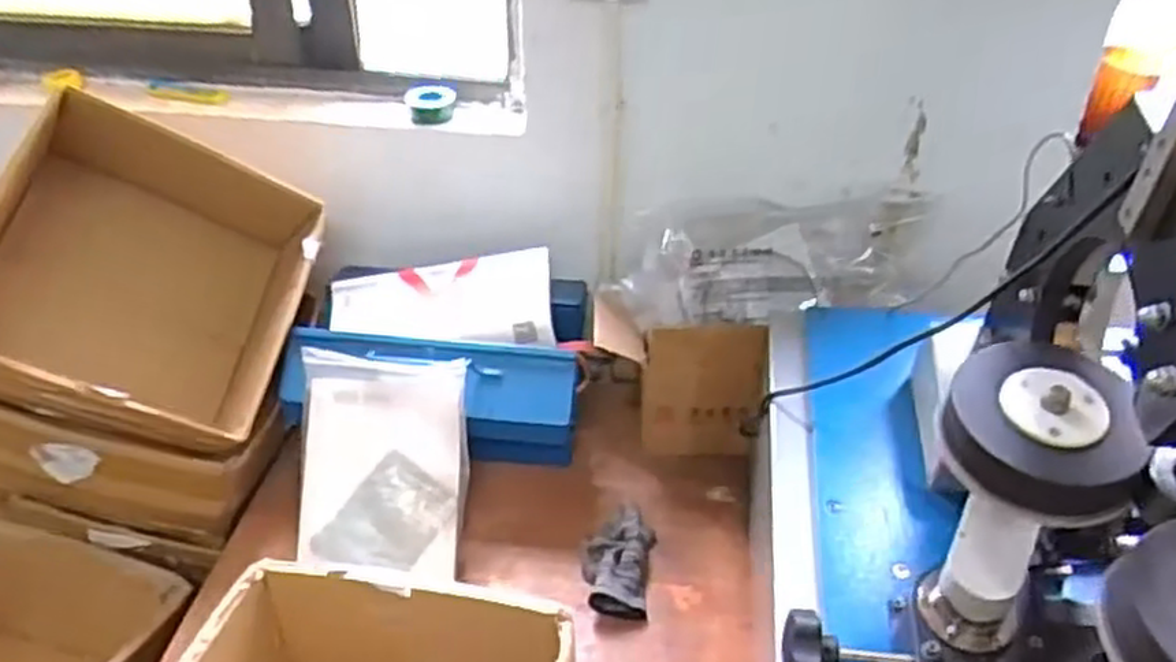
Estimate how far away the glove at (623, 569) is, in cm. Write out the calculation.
Endpoints: (625, 504), (611, 617)
True size: about 13.1 cm
Apparent size = sqrt((625 - 611)^2 + (617 - 504)^2) = 114 px
Focal length: about 930 px
Depth = focal length * true size / apparent size = 930 * 13.1 / 114 = 106.9 cm
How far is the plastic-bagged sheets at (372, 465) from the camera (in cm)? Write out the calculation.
Endpoints: (385, 361), (385, 570)
True size: about 23.9 cm
Apparent size = 570 - 361 = 209 px
Depth = focal length * true size / apparent size = 930 * 23.9 / 209 = 106.3 cm
